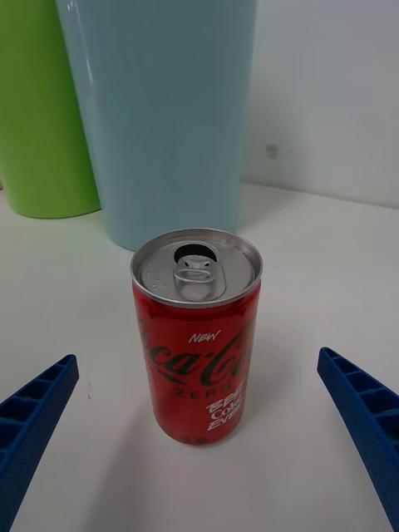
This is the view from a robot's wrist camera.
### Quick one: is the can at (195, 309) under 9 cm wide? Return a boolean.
True

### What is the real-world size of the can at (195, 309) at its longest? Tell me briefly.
Around 10.9 cm, longest side.

